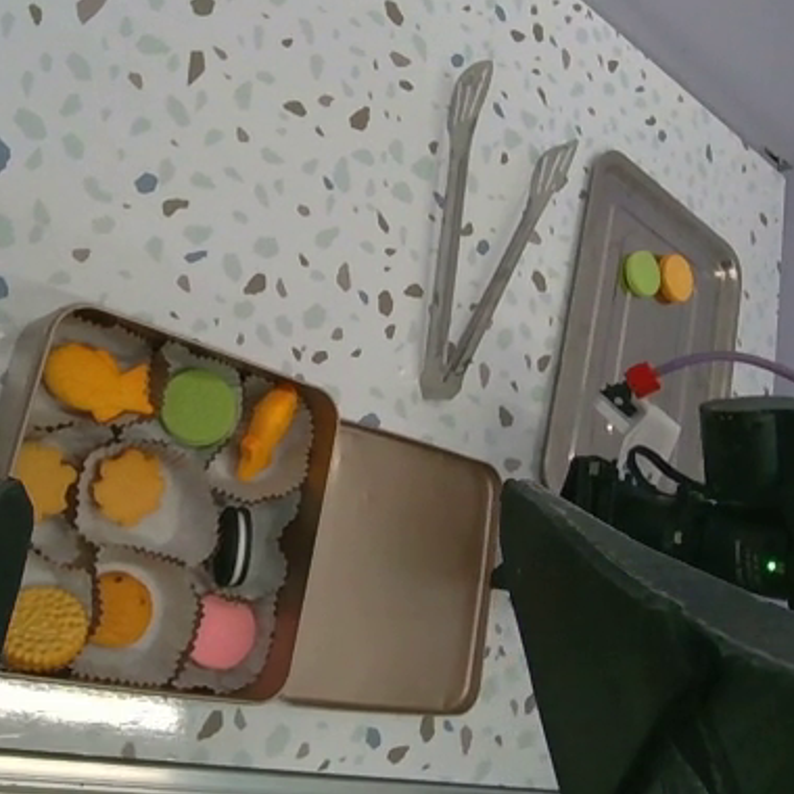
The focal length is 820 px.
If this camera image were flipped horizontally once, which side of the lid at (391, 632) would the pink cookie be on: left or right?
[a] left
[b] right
[b]
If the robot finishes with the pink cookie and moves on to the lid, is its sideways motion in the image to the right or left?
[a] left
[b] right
[b]
